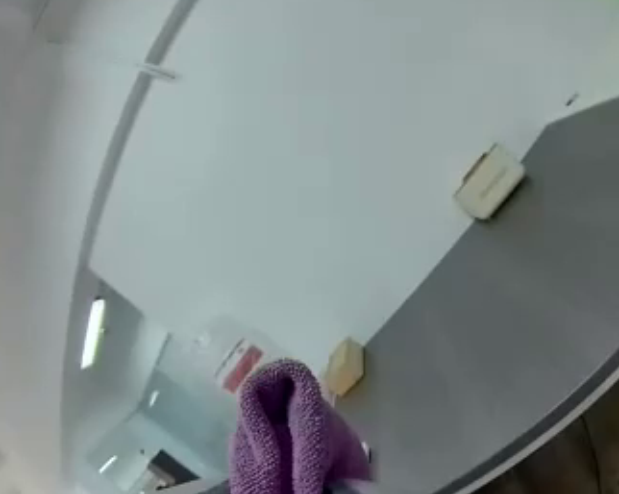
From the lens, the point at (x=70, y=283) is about 125 centimetres away.
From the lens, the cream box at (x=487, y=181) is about 78 centimetres away.
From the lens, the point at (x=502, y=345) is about 42 centimetres away.
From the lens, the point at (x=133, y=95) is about 107 centimetres away.
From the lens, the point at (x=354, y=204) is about 101 centimetres away.
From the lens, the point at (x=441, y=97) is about 92 centimetres away.
